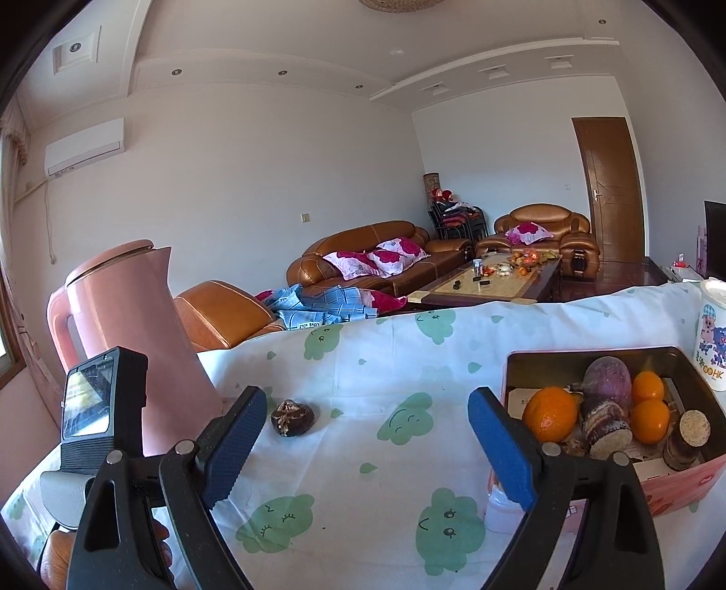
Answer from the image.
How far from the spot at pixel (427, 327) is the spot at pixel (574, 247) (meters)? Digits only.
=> 3.10
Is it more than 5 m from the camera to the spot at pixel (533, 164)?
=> no
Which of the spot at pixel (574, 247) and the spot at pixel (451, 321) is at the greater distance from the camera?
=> spot at pixel (574, 247)
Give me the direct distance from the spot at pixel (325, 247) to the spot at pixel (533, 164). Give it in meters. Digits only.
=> 3.18
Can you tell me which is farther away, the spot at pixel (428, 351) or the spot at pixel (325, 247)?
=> spot at pixel (325, 247)
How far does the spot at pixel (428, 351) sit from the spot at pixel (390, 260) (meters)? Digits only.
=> 2.41
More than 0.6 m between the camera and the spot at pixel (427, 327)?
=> no
